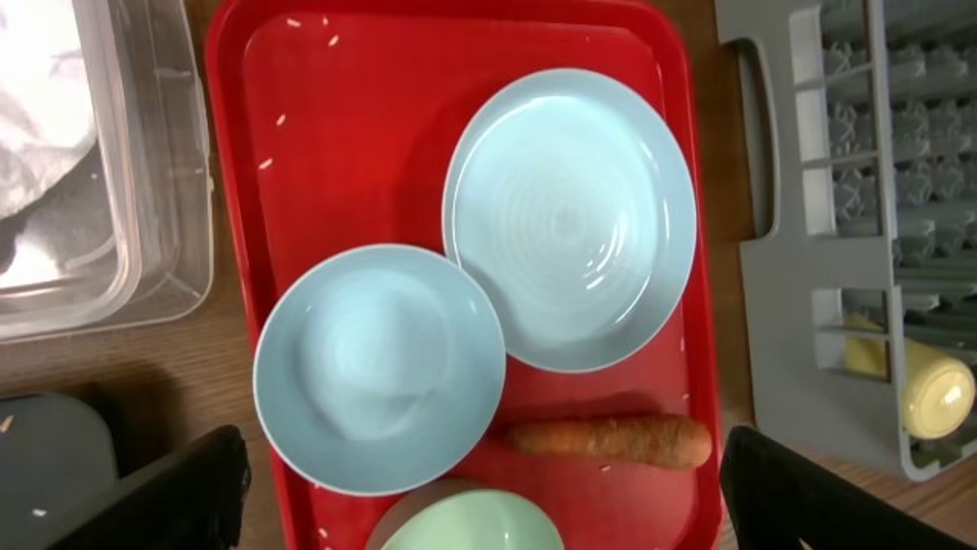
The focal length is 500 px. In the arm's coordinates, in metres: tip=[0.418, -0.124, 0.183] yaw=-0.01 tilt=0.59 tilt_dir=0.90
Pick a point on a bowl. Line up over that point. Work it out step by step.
Bowl: pixel (382, 353)
Going straight down, the gripper lands at: (355, 335)
Error right in the picture ≈ 0.015 m
Error up in the picture ≈ -0.011 m
Picture right, in the arm's axes = (cos(yaw), sin(yaw)) = (cos(-0.01), sin(-0.01)) = (1.000, -0.010)
Picture up, in the arm's axes = (-sin(yaw), cos(yaw)) = (0.010, 1.000)
Move = error right * picture right + error up * picture up = 0.015 * (1.000, -0.010) + (-0.011) * (0.010, 1.000) = (0.015, -0.011) m
Goal = tip + move = (0.418, -0.124) + (0.015, -0.011) = (0.433, -0.135) m
Distance to move = sqrt(0.015^2 + (-0.011)^2) = 0.019 m
Lined up before the move (within 0.02 m)? 0.019 < 0.02, so yes
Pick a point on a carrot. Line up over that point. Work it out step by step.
Carrot: pixel (666, 442)
Going straight down, the gripper lands at: (355, 335)
Error right in the picture ≈ 0.194 m
Error up in the picture ≈ -0.075 m
Picture right, in the arm's axes = (cos(yaw), sin(yaw)) = (cos(-0.01), sin(-0.01)) = (1.000, -0.010)
Picture up, in the arm's axes = (-sin(yaw), cos(yaw)) = (0.010, 1.000)
Move = error right * picture right + error up * picture up = 0.194 * (1.000, -0.010) + (-0.075) * (0.010, 1.000) = (0.193, -0.077) m
Goal = tip + move = (0.418, -0.124) + (0.193, -0.077) = (0.611, -0.201) m
Distance to move = sqrt(0.193^2 + (-0.077)^2) = 0.208 m
Lined up before the move (within 0.02 m)? 0.208 >= 0.02, so no
